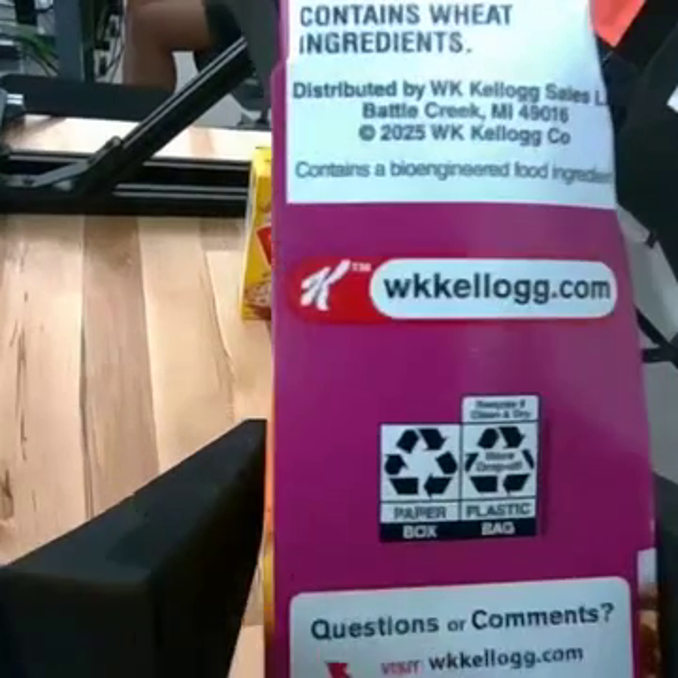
Q: Is the yellow box near x=257, y=272 within 710 millimetres of the gripper's fingertips by straight-line distance?
A: yes
Q: Which direction, right or left, would a robot push the yellow box near x=257, y=272 to get it to the magenta cereal box near x=462, y=556?
A: right
Q: The magenta cereal box near x=462, y=556 is staying where it is; to get the yellow box near x=257, y=272 there, must it go farther from the camera or closer to it?
A: closer
Q: Down or up in the picture: which way must the yellow box near x=257, y=272 go to end up at the magenta cereal box near x=462, y=556?
A: down
